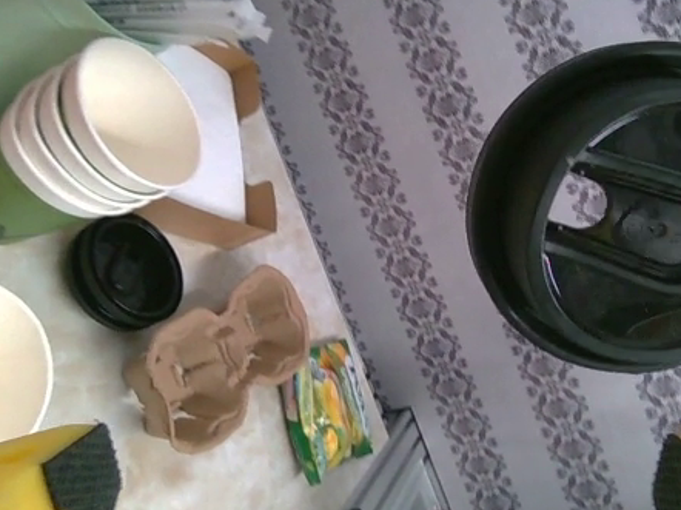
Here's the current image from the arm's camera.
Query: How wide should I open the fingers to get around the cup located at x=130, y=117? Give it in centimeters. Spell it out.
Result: Nine centimetres.
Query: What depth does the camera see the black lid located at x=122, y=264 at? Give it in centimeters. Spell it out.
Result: Forty-six centimetres.
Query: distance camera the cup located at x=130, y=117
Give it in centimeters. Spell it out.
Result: Thirty-five centimetres.
